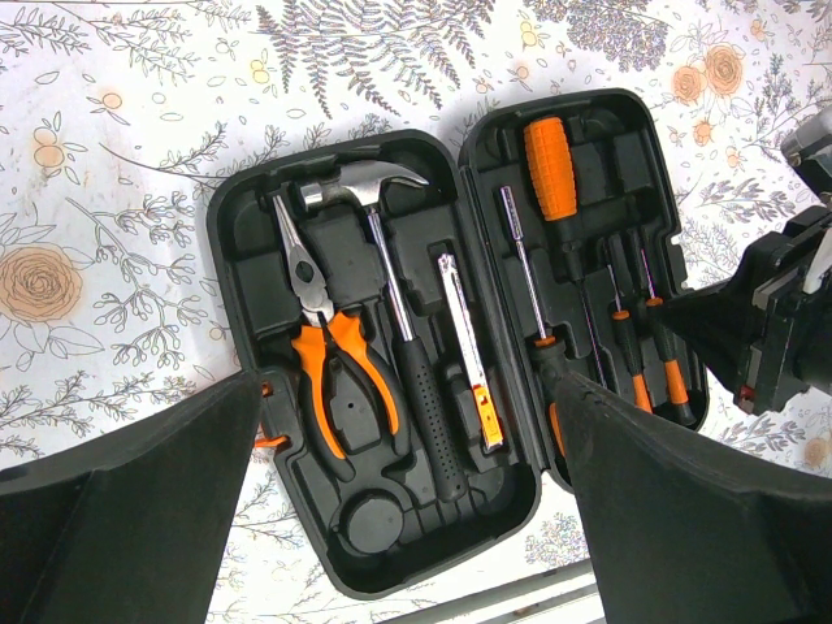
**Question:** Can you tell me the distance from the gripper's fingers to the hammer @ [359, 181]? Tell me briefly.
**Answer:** The hammer @ [359, 181] lies roughly 165 mm from the fingertips.

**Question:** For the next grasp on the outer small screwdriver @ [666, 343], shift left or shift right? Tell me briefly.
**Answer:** The outer small screwdriver @ [666, 343] lies to the gripper's right.

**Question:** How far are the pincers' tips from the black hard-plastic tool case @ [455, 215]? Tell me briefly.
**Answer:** From the fingertips, the distance to the black hard-plastic tool case @ [455, 215] comes to 172 mm.

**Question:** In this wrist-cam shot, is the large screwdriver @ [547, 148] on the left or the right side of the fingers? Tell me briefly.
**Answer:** For alignment with the large screwdriver @ [547, 148], the direction of travel is right.

